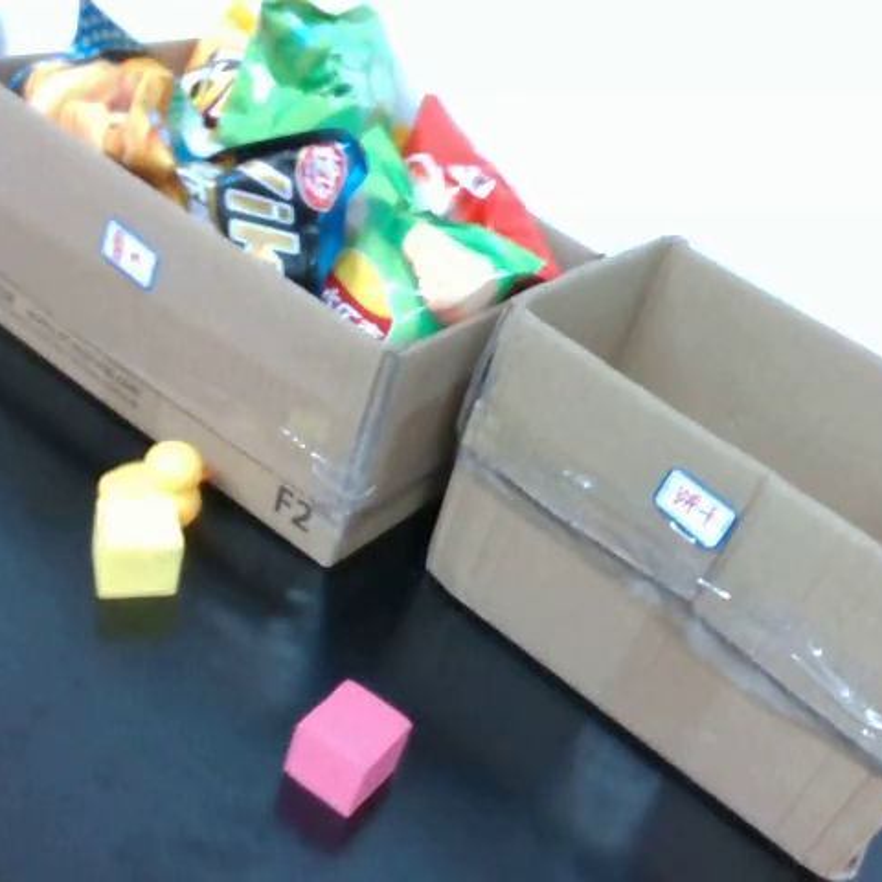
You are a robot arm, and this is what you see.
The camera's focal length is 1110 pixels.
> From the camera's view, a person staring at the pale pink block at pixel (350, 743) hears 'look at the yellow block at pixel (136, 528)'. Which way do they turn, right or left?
left
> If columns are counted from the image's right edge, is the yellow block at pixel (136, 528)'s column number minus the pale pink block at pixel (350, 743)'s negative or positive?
positive
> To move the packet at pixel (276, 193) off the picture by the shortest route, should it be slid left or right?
left
